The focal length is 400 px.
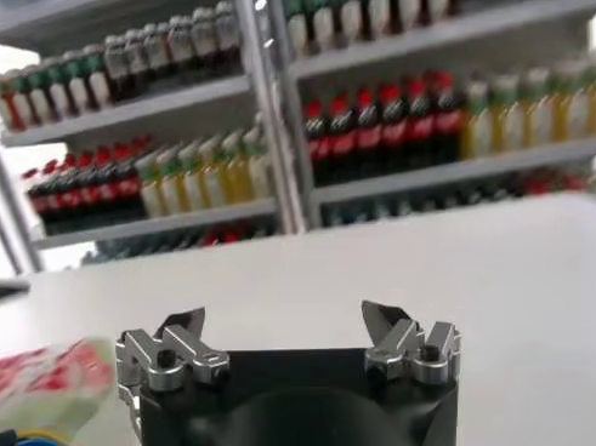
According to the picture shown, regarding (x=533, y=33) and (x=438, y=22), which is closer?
(x=438, y=22)

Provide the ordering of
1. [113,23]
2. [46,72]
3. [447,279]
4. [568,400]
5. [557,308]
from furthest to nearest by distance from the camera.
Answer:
[113,23] → [46,72] → [447,279] → [557,308] → [568,400]

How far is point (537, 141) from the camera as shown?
1.09 meters

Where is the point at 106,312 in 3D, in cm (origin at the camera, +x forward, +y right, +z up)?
(54.9, -27.1, -12.6)

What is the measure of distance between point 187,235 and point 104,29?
0.81 meters

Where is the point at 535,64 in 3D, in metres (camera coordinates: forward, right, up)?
(1.168, 0.666, 0.444)

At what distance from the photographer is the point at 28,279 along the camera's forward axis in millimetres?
745

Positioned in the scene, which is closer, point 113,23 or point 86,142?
point 113,23

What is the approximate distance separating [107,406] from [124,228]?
102.5cm

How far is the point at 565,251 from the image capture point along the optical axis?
0.47 meters

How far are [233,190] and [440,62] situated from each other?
80.4 cm

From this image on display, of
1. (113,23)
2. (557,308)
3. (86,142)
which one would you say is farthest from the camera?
(86,142)

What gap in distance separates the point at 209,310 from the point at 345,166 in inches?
30.86

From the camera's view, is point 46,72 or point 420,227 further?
point 46,72

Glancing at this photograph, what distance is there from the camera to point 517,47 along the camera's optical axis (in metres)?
1.33

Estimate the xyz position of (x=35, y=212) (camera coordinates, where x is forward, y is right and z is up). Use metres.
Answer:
(1.347, -0.917, 0.036)

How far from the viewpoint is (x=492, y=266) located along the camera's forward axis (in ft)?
1.52

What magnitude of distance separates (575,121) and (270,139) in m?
0.78

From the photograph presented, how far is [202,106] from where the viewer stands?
1482 millimetres

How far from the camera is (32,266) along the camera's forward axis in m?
2.13

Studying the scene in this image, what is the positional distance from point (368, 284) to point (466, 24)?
0.84 metres

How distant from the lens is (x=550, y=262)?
1.477 ft

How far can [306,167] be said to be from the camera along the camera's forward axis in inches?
46.15
